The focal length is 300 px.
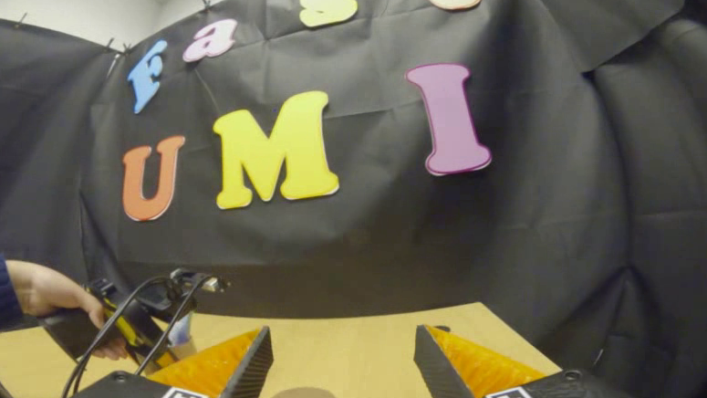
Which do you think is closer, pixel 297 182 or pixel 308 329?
pixel 308 329

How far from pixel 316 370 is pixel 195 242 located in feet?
1.86

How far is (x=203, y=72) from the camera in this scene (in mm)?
876

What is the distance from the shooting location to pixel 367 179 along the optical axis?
695 mm

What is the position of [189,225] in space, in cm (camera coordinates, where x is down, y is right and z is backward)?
(9.0, -50.2, -79.1)

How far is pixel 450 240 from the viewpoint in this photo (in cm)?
66.0

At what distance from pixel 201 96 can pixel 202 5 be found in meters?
0.70

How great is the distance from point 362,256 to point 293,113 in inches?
18.52

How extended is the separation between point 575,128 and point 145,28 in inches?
80.18

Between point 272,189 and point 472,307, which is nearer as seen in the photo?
point 472,307

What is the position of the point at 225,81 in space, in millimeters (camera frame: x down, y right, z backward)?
(-451, -428, -846)

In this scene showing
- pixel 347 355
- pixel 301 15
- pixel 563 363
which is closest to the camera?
pixel 347 355

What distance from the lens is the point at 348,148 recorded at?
2.350 feet

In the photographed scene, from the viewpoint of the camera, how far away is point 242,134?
0.80 m

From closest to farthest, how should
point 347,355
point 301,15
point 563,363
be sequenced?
1. point 347,355
2. point 563,363
3. point 301,15

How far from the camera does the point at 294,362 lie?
464mm

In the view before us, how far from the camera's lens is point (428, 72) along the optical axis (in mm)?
640

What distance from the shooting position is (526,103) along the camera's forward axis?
1.989ft

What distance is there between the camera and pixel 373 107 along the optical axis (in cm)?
71.3

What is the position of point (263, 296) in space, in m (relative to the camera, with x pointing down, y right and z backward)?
(0.300, -0.245, -0.728)

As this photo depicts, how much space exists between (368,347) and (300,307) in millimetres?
269

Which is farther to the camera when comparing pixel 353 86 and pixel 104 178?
pixel 104 178

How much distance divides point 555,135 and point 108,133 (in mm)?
1639
